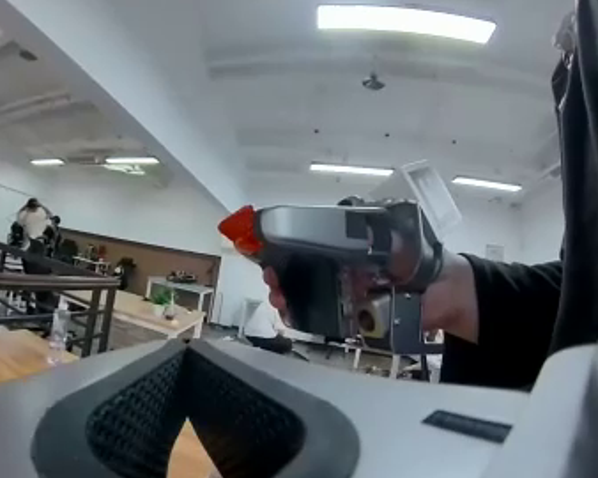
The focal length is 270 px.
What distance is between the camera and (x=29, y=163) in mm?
3804

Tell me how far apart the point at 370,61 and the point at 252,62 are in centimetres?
117.8

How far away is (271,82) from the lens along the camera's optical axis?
105.04 inches

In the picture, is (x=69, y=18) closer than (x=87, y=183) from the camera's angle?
Yes

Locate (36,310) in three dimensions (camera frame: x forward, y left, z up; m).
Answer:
(1.612, 2.266, -0.755)

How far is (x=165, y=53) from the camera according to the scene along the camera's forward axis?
158.8 centimetres

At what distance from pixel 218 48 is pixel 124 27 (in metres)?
1.267

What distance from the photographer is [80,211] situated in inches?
176.82

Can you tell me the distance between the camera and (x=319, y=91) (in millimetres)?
2840

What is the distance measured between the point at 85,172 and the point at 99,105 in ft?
16.421

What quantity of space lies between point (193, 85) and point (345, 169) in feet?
7.369

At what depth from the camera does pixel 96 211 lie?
4.523 metres

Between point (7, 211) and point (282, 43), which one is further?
point (7, 211)

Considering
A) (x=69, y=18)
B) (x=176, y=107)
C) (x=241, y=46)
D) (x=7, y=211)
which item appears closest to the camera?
(x=69, y=18)

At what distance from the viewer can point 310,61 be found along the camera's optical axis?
2.435 m

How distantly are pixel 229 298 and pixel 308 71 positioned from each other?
3696mm

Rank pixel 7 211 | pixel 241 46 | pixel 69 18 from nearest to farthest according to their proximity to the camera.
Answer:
pixel 69 18
pixel 241 46
pixel 7 211

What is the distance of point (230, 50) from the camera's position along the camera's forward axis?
2217 mm

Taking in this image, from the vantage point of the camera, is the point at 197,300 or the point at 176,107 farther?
the point at 197,300

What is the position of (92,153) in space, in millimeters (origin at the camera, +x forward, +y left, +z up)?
(3876, 3818, 1650)

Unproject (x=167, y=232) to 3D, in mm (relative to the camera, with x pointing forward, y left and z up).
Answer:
(4632, 2445, 86)

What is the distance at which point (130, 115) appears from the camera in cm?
127.7

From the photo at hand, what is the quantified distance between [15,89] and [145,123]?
353.9 centimetres
